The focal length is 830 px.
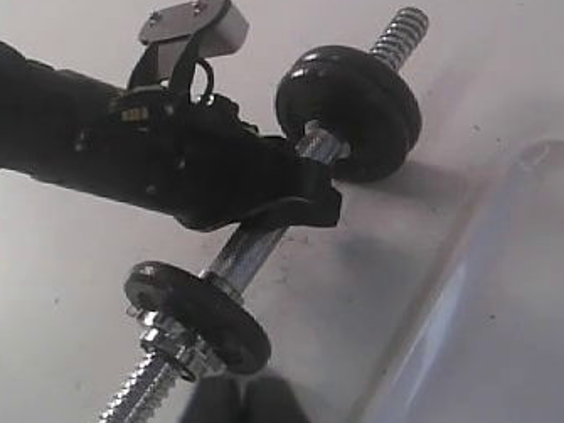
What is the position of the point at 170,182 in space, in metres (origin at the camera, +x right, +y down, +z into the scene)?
(-0.055, -0.014, 0.409)

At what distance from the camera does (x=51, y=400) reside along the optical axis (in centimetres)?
49.7

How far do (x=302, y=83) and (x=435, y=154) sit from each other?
108 mm

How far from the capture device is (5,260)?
58.5 centimetres

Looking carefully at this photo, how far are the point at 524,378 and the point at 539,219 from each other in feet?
0.342

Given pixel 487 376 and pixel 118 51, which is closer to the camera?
pixel 487 376

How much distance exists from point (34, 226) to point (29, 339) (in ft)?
0.331

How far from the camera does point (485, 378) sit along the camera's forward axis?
438mm

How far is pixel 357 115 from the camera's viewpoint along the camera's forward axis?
0.488 m

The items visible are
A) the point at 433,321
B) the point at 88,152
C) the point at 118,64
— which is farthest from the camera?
the point at 118,64

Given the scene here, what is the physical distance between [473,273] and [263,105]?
22.0 cm

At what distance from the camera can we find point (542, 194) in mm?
505

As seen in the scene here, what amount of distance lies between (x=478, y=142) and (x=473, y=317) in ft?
0.434

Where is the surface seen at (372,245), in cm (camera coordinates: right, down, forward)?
(5.5, 2.1, 51.2)

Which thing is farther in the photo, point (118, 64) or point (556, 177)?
point (118, 64)

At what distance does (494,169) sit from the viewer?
0.526 meters

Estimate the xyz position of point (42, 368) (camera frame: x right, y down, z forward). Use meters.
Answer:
(-0.150, 0.099, 0.514)

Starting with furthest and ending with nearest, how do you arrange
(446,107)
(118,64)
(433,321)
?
(118,64) > (446,107) > (433,321)

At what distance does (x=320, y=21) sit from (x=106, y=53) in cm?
19.1

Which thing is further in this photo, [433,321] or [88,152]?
[433,321]

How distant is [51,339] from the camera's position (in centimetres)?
52.6

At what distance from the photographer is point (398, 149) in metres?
0.494

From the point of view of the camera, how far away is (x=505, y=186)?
515mm
